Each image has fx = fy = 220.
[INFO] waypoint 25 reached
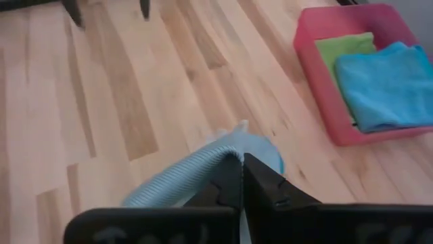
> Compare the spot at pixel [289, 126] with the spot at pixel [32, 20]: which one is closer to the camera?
the spot at pixel [289, 126]
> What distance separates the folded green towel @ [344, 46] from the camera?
0.415 m
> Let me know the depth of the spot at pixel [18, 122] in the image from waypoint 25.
0.346 m
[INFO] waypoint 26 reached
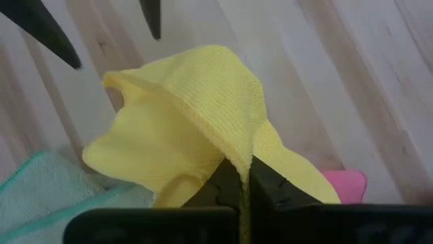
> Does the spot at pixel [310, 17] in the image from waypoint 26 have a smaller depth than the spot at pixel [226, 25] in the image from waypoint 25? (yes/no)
yes
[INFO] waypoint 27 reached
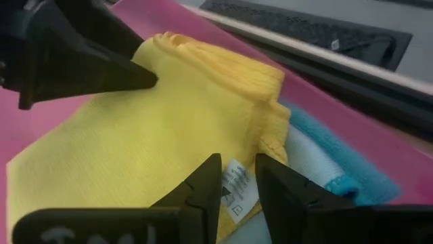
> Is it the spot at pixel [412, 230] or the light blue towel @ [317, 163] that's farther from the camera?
the light blue towel @ [317, 163]
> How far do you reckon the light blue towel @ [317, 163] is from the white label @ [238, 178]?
0.040 m
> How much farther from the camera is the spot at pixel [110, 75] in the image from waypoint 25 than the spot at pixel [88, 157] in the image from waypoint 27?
0.246 m
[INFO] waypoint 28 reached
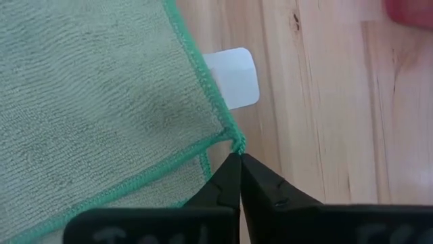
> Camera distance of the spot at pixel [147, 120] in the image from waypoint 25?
0.359 m
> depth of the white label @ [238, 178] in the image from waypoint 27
0.113 m
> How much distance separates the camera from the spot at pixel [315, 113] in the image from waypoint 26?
0.224 m
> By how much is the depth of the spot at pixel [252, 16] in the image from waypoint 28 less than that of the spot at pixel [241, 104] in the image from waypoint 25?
0.245 m
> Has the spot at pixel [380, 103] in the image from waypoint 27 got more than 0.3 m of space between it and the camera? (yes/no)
no
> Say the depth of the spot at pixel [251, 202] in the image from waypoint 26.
0.082 m
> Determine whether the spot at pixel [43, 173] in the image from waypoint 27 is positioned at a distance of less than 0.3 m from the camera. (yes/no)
yes
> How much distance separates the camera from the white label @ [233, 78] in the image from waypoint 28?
0.133 m
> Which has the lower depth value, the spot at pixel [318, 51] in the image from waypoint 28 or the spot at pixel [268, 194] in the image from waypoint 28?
the spot at pixel [268, 194] in the image from waypoint 28
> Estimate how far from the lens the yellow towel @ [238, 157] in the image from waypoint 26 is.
0.093 m
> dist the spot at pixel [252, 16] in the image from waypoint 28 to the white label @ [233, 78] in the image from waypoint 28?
0.041 m
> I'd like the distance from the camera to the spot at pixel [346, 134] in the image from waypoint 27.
0.157 m
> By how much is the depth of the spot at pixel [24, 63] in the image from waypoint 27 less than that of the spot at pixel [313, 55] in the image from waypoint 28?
0.034 m
